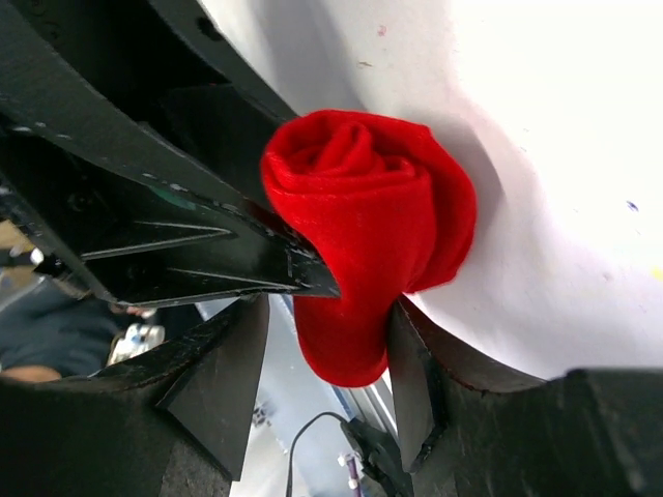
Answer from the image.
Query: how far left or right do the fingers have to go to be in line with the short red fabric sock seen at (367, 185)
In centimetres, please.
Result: 1.2 cm to the right
